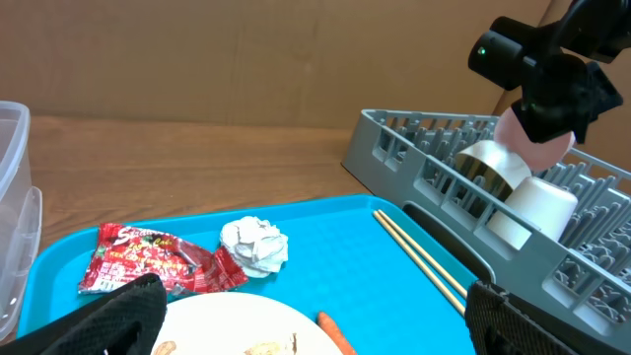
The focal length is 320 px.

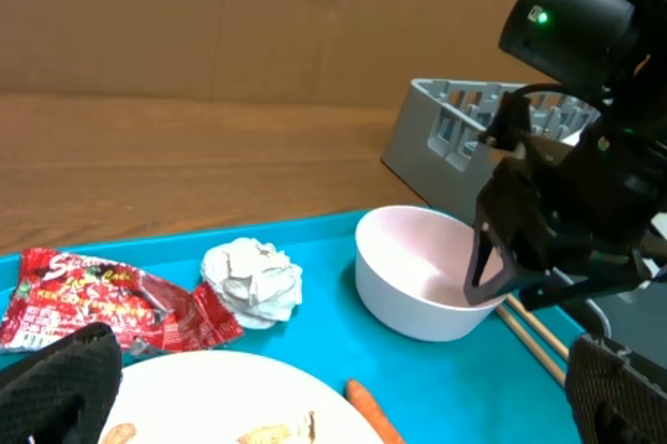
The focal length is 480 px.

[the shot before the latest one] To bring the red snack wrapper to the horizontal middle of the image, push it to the right.
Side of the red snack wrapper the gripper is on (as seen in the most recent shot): right
